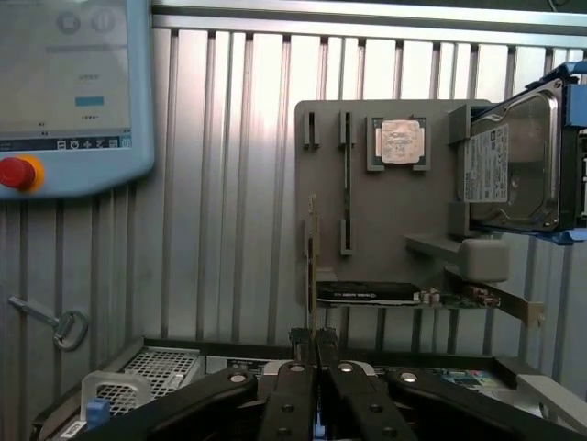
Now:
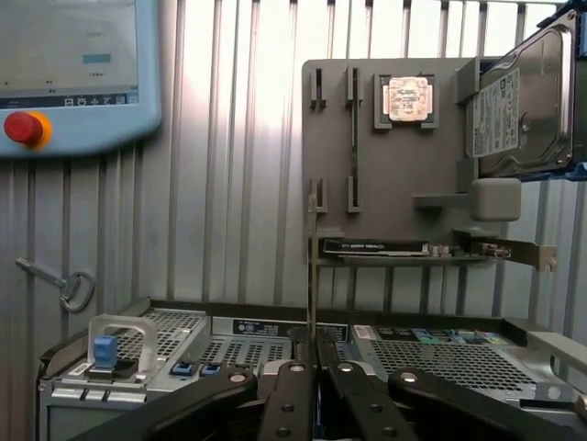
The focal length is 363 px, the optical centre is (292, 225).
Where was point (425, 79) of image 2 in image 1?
[417, 122]
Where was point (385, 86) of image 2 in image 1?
[378, 129]
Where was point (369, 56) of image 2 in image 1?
[361, 95]
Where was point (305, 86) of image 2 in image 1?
[298, 128]
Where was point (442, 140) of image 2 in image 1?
[434, 181]
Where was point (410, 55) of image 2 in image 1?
[402, 94]
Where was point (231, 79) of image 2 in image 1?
[224, 119]
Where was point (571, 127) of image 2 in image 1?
[558, 193]
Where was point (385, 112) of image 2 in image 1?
[378, 154]
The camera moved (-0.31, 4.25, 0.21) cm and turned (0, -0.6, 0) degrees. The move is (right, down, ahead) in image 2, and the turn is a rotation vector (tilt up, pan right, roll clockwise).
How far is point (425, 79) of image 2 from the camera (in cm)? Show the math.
In image 1: (417, 122)
Lens distortion: small
Corrected for the turn = (417, 122) rotated by (0, 0.6, 0) degrees = (421, 122)
Shift in y = 122 - 79 = 43 px
Pixels from centre = 122 - 225 = -103 px
Depth = (focal length * move down - pixels from centre * move ahead) / shift = (363 * 4.25 - (-103) * 0.21) / 43 = (1542.75 - (-21.63)) / 43 = 1564.38 / 43 = 36.4 cm
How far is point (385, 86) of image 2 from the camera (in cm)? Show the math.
In image 1: (378, 129)
Lens distortion: small
Corrected for the turn = (378, 129) rotated by (0, 0.6, 0) degrees = (382, 129)
Shift in y = 129 - 86 = 43 px
Pixels from centre = 129 - 225 = -96 px
Depth = (focal length * move down - pixels from centre * move ahead) / shift = (363 * 4.25 - (-96) * 0.21) / 43 = (1542.75 - (-20.16)) / 43 = 1562.91 / 43 = 36.3 cm
